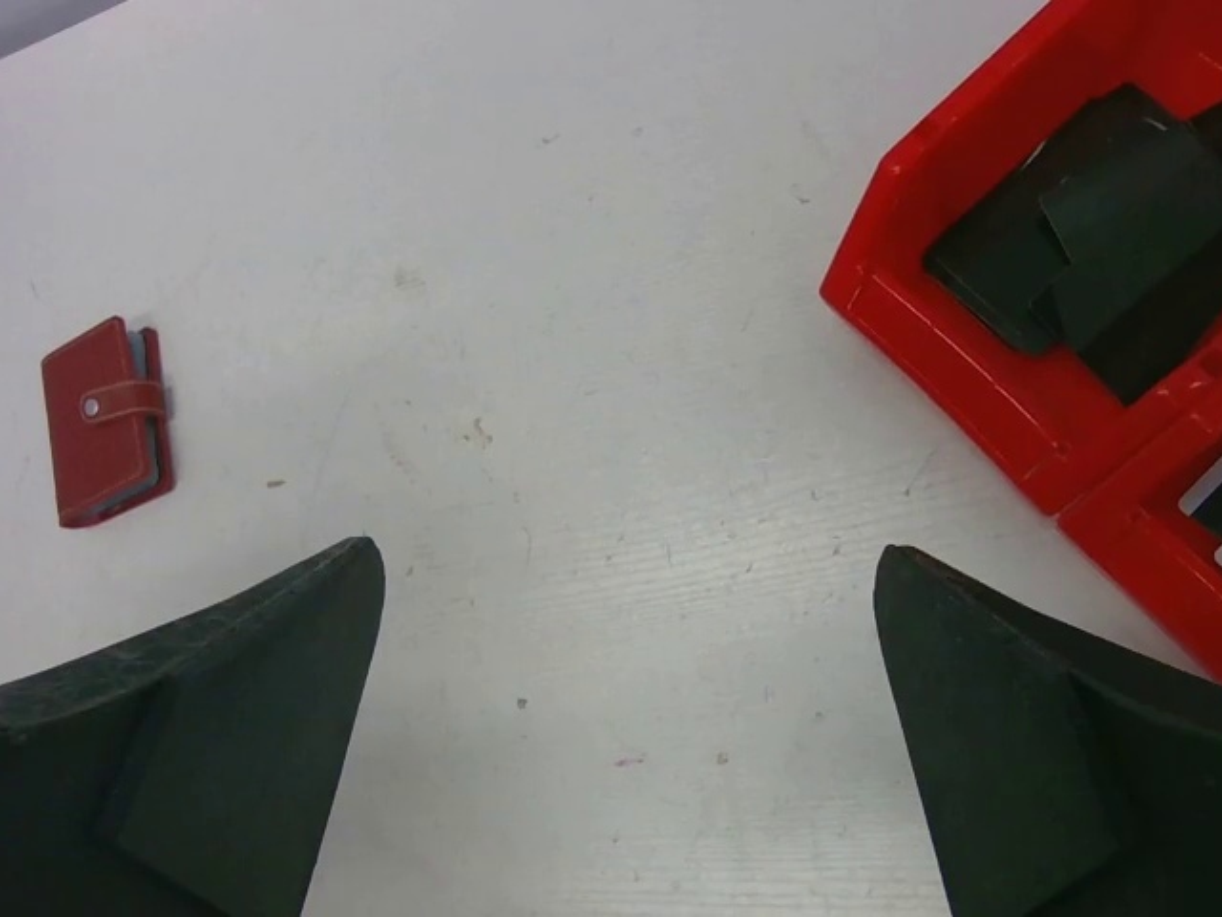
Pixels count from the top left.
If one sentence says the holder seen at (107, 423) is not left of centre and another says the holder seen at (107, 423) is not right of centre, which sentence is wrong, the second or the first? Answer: The first.
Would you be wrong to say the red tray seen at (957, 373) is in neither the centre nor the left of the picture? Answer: No.
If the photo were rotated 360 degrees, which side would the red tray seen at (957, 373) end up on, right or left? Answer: Right.
